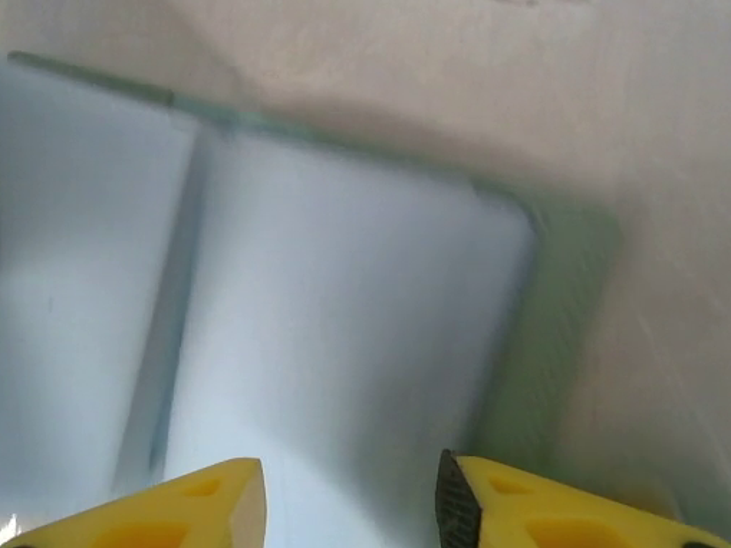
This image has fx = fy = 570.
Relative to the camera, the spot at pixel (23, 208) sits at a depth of 4in.
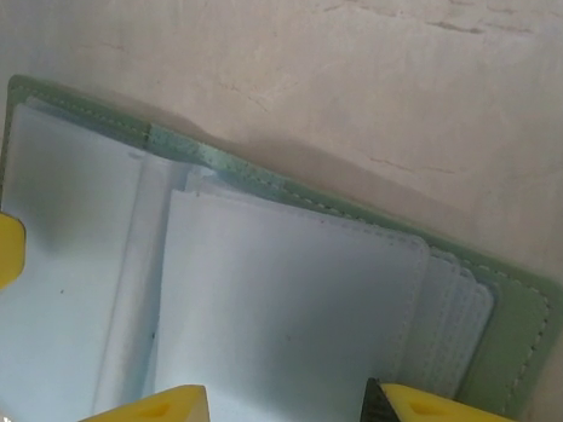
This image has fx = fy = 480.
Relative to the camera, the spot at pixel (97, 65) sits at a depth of 5in.
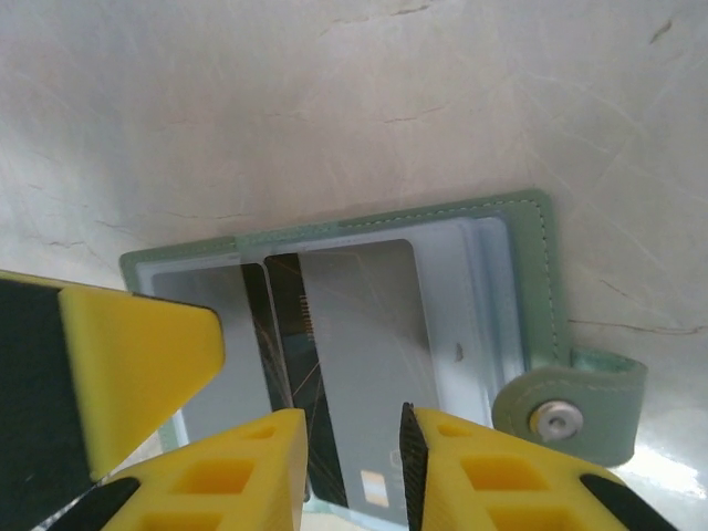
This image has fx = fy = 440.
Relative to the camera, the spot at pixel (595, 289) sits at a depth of 4in.
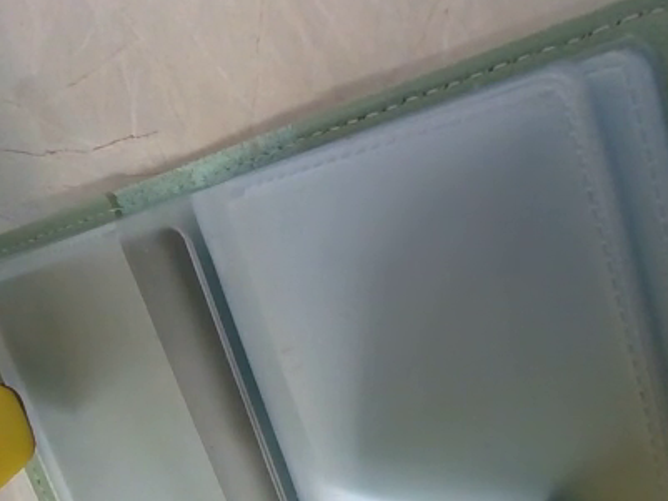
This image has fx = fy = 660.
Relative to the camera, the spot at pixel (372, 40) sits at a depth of 4in.
